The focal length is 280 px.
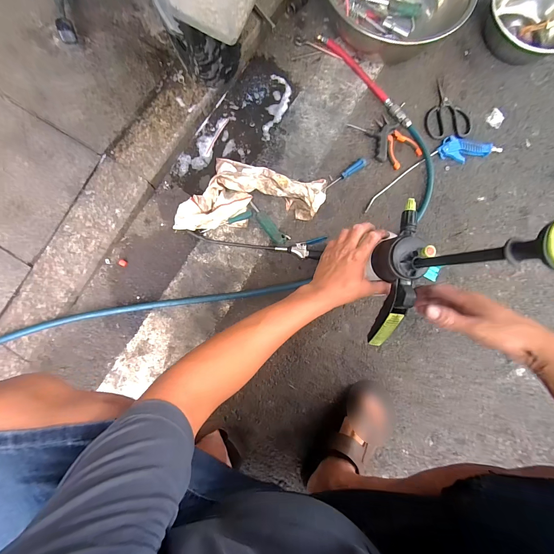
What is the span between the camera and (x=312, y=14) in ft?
2.508

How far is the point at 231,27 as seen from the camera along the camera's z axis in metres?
0.343

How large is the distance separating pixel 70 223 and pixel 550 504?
0.891m

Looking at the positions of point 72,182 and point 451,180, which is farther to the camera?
point 451,180

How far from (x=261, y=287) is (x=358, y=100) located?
0.570m

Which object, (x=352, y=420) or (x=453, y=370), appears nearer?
(x=352, y=420)

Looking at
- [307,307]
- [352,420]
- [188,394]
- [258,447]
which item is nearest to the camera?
[188,394]

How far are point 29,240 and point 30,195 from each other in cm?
10.2

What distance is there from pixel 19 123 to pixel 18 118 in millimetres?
13

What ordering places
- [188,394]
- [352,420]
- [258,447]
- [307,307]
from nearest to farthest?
[188,394], [307,307], [352,420], [258,447]

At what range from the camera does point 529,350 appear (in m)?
0.312

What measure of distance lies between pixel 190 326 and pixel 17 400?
0.408 m

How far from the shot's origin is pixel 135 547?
0.176m

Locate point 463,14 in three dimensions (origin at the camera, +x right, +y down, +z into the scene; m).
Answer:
(0.450, -0.633, 0.663)

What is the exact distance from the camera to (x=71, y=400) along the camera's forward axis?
0.880 feet

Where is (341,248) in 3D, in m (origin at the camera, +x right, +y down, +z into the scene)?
(0.105, -0.047, 0.451)

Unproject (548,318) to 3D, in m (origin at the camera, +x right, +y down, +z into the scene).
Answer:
(0.666, 0.101, 0.677)

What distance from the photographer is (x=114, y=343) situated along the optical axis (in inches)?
25.01

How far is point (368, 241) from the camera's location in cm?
43.3

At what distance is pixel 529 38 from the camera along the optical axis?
0.773 m

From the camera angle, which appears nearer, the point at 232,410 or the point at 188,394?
the point at 188,394

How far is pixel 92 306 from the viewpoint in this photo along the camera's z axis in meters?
0.658

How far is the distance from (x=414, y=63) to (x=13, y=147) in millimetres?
1028
